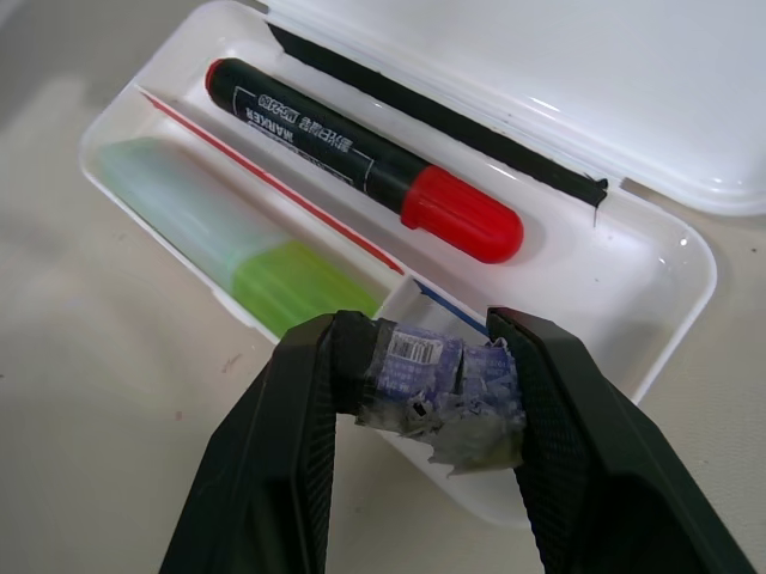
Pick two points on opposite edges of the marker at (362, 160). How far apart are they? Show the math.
True span ≈ 1.7 cm
Endpoints: (350, 184), (376, 135)
Apparent span = √((376 − 350)² + (184 − 135)²) = 55 px
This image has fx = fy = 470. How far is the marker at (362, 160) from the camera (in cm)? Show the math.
Depth = focal length × true span / apparent span = 470 × 1.7 / 55 = 14.5 cm
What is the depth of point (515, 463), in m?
0.078
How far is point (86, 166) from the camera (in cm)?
16.6
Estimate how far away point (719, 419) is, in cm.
11.3
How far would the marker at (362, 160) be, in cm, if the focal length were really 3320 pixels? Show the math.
Depth = focal length × true span / apparent span = 3320 × 1.7 / 55 = 102.6 cm
